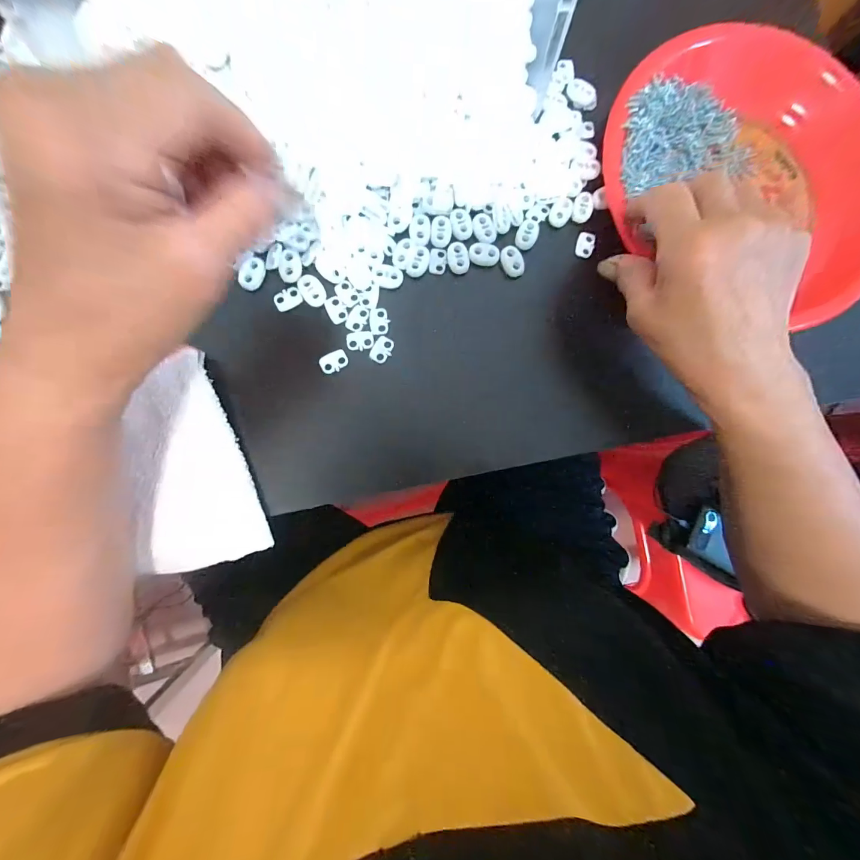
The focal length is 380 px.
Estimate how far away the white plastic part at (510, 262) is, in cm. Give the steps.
Edge pixels: (512, 245), (512, 278)
Real size ≈ 2.4 cm
Size in the image = 278 - 245 = 33 px
Depth = focal length * real size / size in the image = 380 * 2.4 / 33 = 27.6 cm
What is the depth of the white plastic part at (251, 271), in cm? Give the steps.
Edge pixels: (252, 256), (252, 291)
Real size ≈ 2.4 cm
Size in the image = 291 - 256 = 35 px
Depth = focal length * real size / size in the image = 380 * 2.4 / 35 = 26.1 cm
